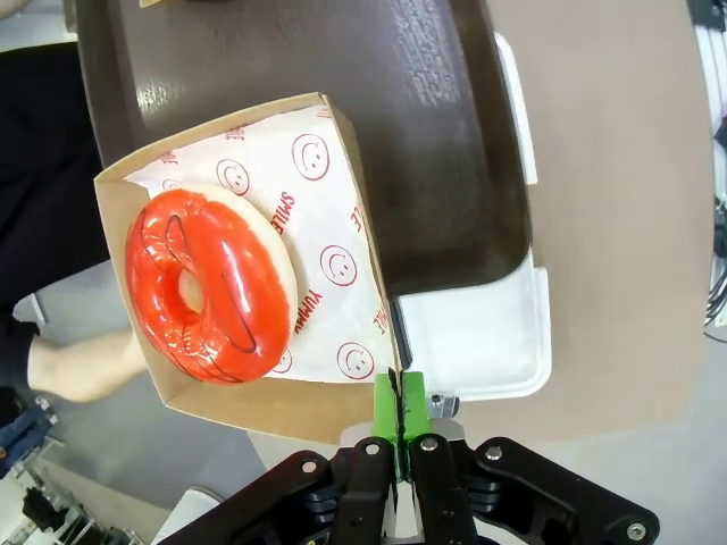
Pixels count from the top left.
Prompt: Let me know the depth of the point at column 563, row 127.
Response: 40.5 cm

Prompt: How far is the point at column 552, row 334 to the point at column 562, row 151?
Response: 23.3 cm

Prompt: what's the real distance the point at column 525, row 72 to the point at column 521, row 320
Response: 29.2 cm

